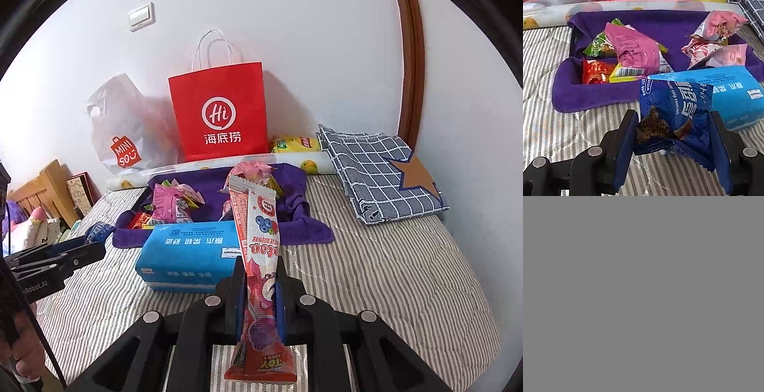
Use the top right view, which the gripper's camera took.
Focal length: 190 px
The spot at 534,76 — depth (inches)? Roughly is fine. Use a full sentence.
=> The distance from the camera to the spot at 534,76 is 11 in.
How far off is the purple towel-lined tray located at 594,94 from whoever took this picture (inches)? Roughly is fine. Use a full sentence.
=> The purple towel-lined tray located at 594,94 has a depth from the camera of 10 in.
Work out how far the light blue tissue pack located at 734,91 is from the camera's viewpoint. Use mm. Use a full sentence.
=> The distance between the lens and the light blue tissue pack located at 734,91 is 223 mm.
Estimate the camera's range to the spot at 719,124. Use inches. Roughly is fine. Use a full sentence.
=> The range from the camera to the spot at 719,124 is 4 in.
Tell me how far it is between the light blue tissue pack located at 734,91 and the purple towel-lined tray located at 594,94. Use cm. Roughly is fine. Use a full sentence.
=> The actual distance between the light blue tissue pack located at 734,91 and the purple towel-lined tray located at 594,94 is close to 18 cm.
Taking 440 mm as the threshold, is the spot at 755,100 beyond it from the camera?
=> nope
